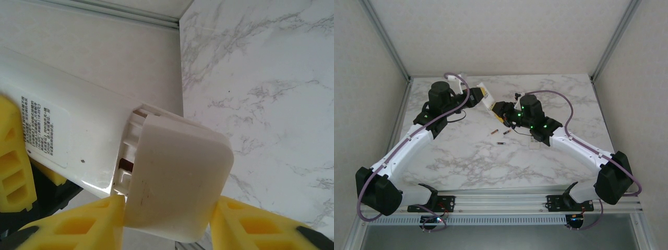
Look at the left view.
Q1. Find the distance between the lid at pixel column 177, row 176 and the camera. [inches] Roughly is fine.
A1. Measured from the camera, the lid at pixel column 177, row 176 is 3 inches away.

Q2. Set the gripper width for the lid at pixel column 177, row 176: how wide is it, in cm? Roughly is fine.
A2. Width-wise, the lid at pixel column 177, row 176 comes in at 3 centimetres.

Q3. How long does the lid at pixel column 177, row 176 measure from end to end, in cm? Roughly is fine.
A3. Along its longest axis, the lid at pixel column 177, row 176 measures 5 centimetres.

